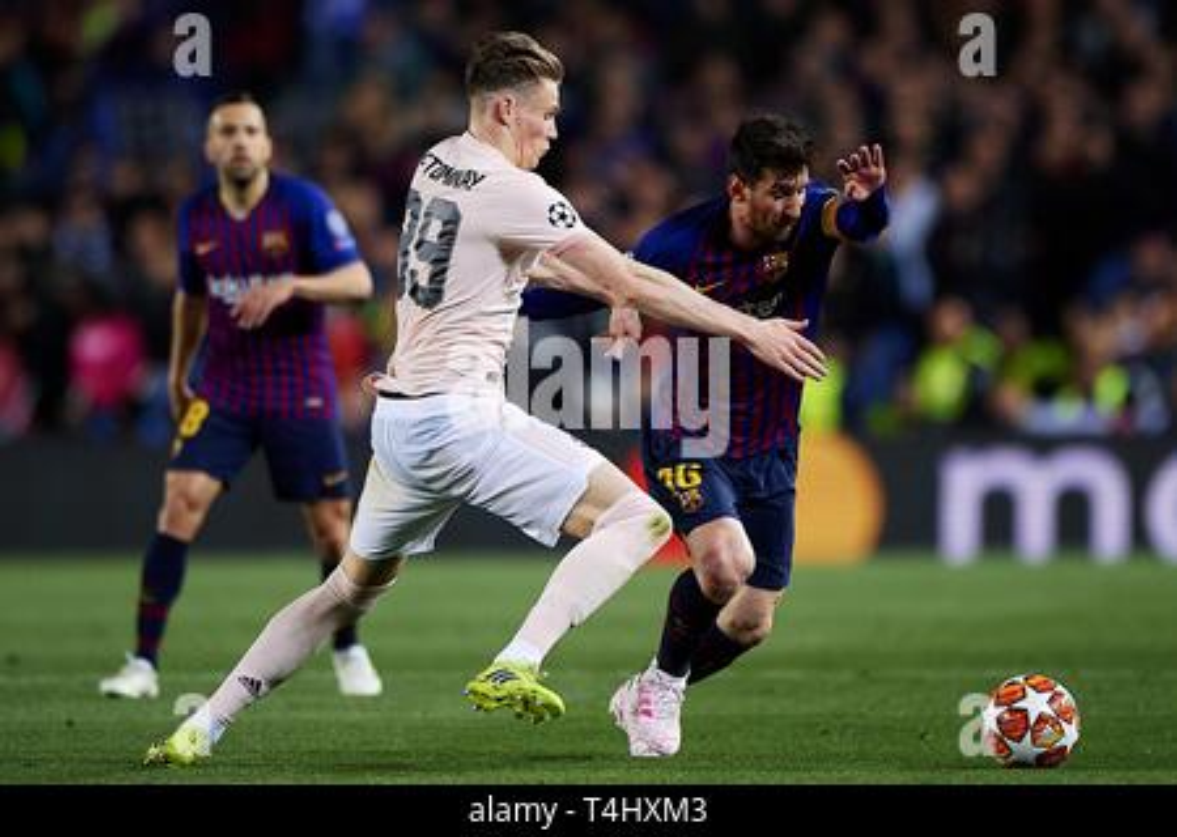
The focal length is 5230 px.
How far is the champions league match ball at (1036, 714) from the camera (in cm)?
1687.5
